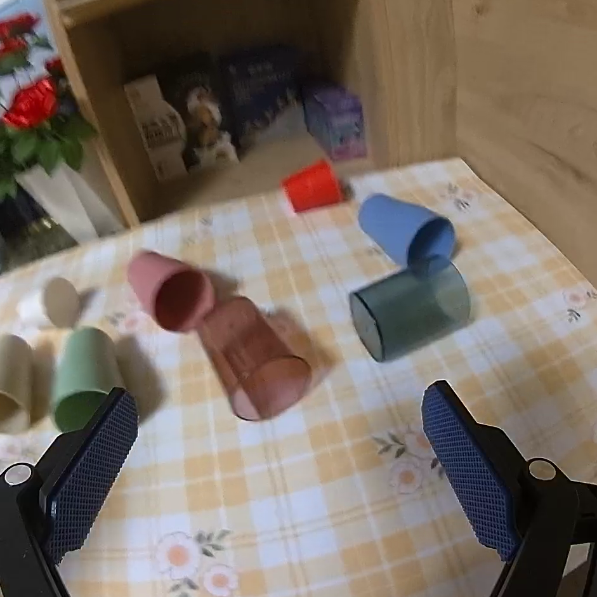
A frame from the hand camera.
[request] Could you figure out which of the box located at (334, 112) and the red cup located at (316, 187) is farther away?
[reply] the box
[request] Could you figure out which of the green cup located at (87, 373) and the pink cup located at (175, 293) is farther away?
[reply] the pink cup
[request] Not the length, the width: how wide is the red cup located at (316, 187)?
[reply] 6.9 centimetres
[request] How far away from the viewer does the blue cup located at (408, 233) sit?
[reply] 37.1 centimetres
